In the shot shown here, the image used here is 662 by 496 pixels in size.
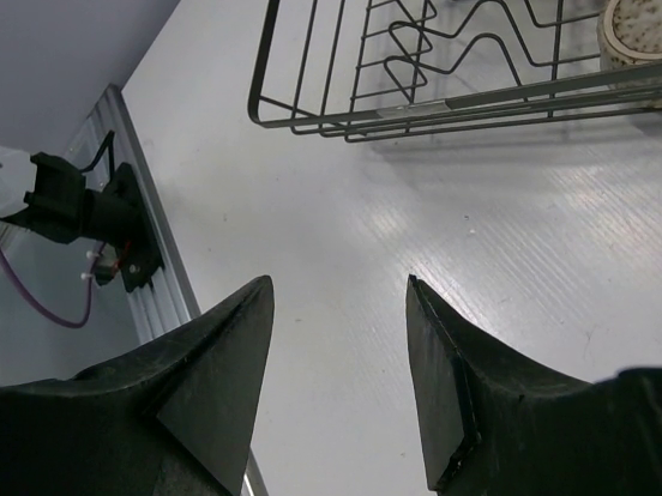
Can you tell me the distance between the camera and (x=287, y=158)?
485mm

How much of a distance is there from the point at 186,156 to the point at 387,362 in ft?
1.287

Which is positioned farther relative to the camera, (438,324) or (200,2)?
(200,2)

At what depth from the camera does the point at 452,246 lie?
1.145ft

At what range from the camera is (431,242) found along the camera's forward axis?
36.1 centimetres

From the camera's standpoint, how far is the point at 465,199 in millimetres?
349

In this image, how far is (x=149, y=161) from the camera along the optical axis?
2.196ft

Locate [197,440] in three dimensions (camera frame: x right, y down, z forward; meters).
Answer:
(-0.023, 0.033, 0.083)

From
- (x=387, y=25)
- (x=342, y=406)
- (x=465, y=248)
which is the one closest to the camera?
(x=465, y=248)

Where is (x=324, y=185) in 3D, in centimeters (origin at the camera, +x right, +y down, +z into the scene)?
(-0.6, -5.9, 44.5)

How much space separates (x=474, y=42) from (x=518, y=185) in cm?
12.9

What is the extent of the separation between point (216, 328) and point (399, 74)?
0.363 meters

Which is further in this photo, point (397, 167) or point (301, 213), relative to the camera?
point (301, 213)

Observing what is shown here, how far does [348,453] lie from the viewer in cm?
37.3

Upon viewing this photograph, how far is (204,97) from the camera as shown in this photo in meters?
0.611

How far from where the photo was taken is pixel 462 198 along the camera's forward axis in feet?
1.151

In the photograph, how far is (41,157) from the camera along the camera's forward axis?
534mm

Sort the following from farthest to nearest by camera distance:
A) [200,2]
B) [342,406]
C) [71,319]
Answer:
[71,319] → [200,2] → [342,406]

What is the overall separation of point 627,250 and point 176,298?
45.5 centimetres

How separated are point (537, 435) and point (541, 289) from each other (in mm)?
280

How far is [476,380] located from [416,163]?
0.329 metres

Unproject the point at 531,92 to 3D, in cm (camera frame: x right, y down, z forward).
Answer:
(9.7, -7.5, 22.0)

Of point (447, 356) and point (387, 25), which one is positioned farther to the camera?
point (387, 25)
